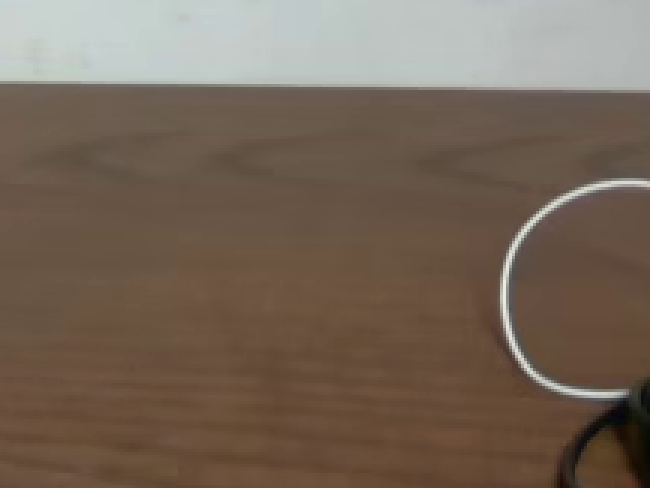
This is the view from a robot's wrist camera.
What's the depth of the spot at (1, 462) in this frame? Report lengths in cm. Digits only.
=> 32.1
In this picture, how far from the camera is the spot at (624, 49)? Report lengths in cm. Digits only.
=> 64.4
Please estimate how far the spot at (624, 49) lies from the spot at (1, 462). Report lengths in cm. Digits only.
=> 47.9
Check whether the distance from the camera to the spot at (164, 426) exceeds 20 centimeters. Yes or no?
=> yes
